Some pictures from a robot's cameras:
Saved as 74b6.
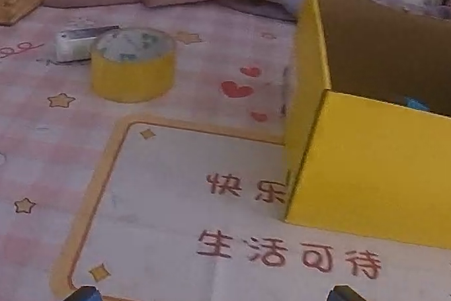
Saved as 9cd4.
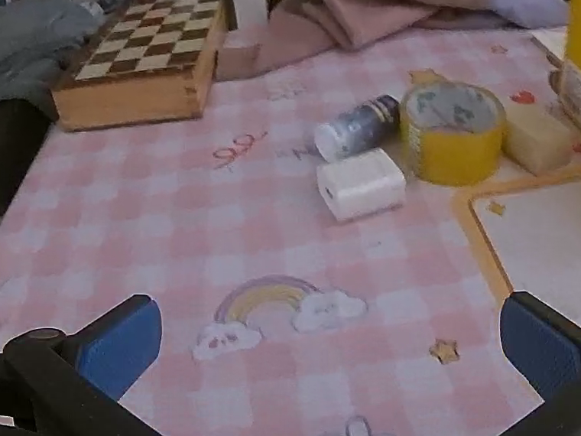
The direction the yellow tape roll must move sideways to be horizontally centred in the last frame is left.
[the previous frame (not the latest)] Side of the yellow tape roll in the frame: left.
